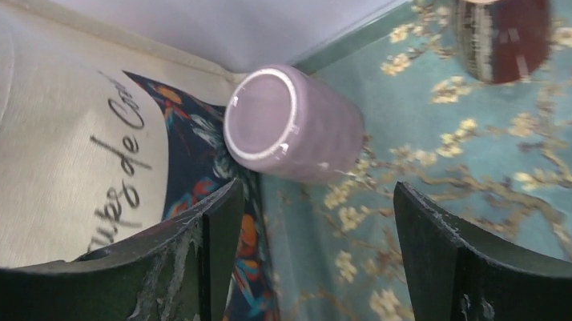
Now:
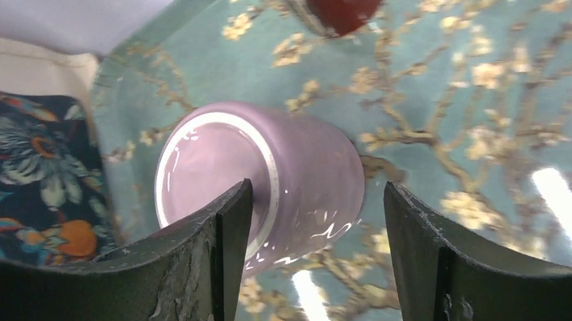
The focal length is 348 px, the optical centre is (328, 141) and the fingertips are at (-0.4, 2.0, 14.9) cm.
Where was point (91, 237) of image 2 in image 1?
[254, 231]
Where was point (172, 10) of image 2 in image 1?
[335, 45]
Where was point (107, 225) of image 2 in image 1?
[259, 223]
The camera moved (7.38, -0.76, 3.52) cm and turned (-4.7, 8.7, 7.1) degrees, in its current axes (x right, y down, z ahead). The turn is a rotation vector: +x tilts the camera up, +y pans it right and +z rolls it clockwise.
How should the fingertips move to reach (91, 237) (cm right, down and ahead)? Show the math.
Same point in image 1: (254, 231)
Lens distortion: small
With the camera's turn undone = (254, 231) rotated by (4.7, -8.7, -7.1) degrees = (209, 216)
Disparity in x = 209 - 91 = 118 px
Pixels from centre = 209 - 328 = -119 px
Depth = (focal length × move right - pixels from centre × move ahead) / disparity = (348 × 7.38 - (-119) × 3.52) / 118 = (2568.24 - (-418.88)) / 118 = 2987.12 / 118 = 25.3 cm
Right of the camera ≈ -17.5 cm
Down from the camera ≈ 7.1 cm
Offset = (right, down, depth) - fingertips = (-17.5, 7.1, 25.3) - (-0.4, 2.0, 14.9) = (-17.1, 5.1, 10.4) cm
Between the fingers? no
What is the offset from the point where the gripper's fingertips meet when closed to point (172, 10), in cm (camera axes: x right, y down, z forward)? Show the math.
Same point in image 1: (335, 45)
Lens distortion: small
With the camera's turn undone = (335, 45) rotated by (4.7, -8.7, -7.1) degrees = (267, 15)
Disparity in x = 267 - 172 = 95 px
Pixels from centre = 267 - 328 = -61 px
Depth = (focal length × move right - pixels from centre × move ahead) / disparity = (348 × 7.38 - (-61) × 3.52) / 95 = (2568.24 - (-214.72)) / 95 = 2782.96 / 95 = 29.3 cm
Right of the camera ≈ -13.3 cm
Down from the camera ≈ -11.2 cm
Offset = (right, down, depth) - fingertips = (-13.3, -11.2, 29.3) - (-0.4, 2.0, 14.9) = (-12.9, -13.2, 14.4) cm
Between the fingers? no
